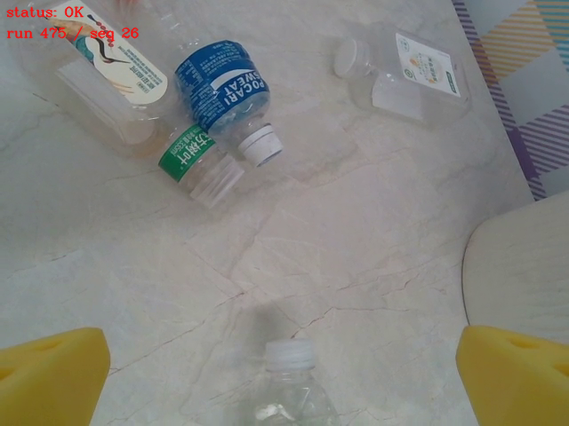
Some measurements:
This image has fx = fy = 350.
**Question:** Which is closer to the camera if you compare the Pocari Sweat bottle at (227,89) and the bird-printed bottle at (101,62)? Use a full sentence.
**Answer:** Between the Pocari Sweat bottle at (227,89) and the bird-printed bottle at (101,62), the lens is nearest to the bird-printed bottle.

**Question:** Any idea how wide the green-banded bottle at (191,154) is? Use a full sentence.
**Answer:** The span of the green-banded bottle at (191,154) from edge to edge is 0.037 meters.

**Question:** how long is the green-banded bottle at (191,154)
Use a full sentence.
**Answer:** Judging from the image, the green-banded bottle at (191,154) is about 0.053 meters long.

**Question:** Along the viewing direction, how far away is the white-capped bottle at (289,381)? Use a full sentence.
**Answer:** From the viewpoint of this photo, the white-capped bottle at (289,381) is 0.264 meters away.

